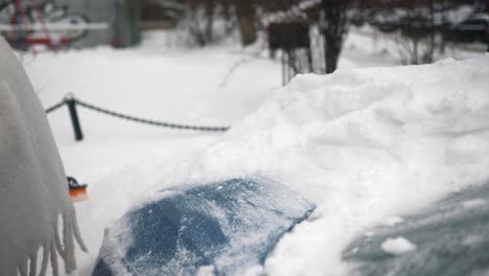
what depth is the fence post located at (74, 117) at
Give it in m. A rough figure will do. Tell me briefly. Somewhere near 4.6 meters.
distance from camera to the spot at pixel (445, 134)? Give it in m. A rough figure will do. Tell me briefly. 2.3 meters from the camera.
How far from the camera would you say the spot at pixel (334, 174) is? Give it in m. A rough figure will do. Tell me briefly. 2.4 meters.
